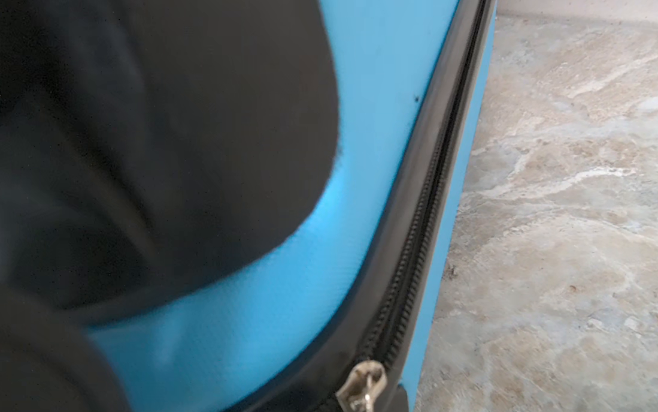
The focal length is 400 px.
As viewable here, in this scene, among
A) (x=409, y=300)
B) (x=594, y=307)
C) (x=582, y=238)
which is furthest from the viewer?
(x=582, y=238)

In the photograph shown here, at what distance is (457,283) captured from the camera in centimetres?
22.9

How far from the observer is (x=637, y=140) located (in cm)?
26.2

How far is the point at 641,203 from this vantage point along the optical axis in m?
0.231

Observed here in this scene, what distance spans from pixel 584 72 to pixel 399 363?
32.0 cm

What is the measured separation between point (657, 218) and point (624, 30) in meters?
0.193

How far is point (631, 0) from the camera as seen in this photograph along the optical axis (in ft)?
1.182

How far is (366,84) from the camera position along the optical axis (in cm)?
8.4

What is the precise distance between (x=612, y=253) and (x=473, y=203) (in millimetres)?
84

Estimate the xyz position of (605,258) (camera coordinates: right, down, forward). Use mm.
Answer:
(156, 28, 215)

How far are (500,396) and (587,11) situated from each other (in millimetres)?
367

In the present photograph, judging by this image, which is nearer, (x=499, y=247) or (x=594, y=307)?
(x=594, y=307)

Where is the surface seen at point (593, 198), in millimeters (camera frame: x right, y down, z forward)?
(165, -3, 242)

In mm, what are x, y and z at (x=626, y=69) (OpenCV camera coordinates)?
(231, -97, 308)

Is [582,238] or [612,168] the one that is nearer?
[582,238]

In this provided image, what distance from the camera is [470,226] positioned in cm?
25.4

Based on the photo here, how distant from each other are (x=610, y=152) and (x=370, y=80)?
25.2 cm

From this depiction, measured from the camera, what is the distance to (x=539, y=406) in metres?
0.176

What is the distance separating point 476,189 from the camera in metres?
0.272

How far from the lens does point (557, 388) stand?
0.179m

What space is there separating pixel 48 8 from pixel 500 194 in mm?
260

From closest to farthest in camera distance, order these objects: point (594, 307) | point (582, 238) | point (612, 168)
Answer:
point (594, 307)
point (582, 238)
point (612, 168)
